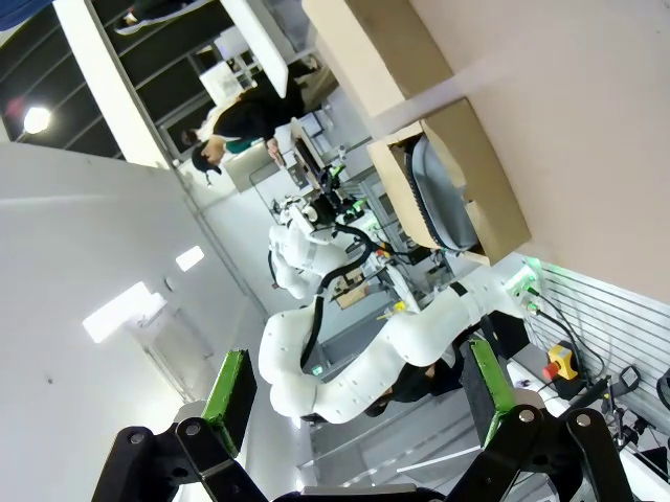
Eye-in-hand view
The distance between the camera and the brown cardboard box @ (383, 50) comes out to 0.458 m.
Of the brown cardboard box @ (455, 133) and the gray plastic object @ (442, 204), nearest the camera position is the brown cardboard box.
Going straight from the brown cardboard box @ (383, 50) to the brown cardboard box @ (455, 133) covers 0.151 m.
